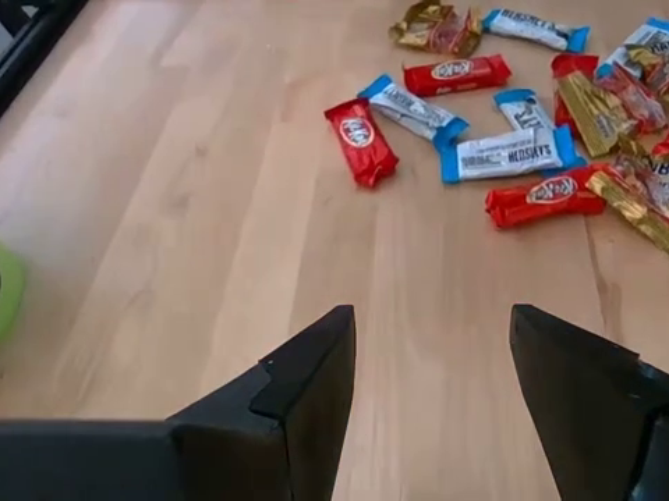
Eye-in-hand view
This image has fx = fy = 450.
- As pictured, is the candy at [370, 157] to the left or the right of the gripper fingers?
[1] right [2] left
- [2] left
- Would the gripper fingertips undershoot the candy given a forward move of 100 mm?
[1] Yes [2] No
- [1] Yes
